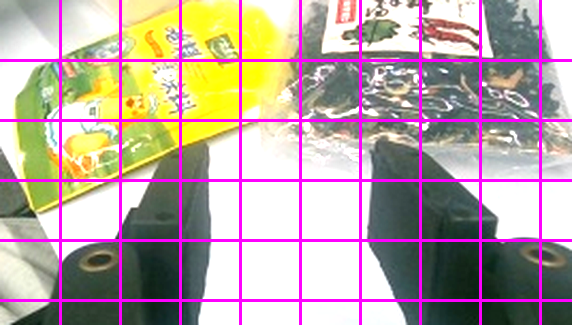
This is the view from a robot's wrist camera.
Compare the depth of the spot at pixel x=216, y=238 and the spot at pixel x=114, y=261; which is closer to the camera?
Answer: the spot at pixel x=114, y=261
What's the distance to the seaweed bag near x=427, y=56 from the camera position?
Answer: 27.9 cm
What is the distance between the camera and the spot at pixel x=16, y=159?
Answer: 31.5 cm
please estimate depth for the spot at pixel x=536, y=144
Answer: 24.9 cm
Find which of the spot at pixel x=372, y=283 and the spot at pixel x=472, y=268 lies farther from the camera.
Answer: the spot at pixel x=372, y=283
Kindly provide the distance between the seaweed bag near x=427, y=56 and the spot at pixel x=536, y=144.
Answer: 7.6 cm
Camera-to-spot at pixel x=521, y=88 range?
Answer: 26.3 cm
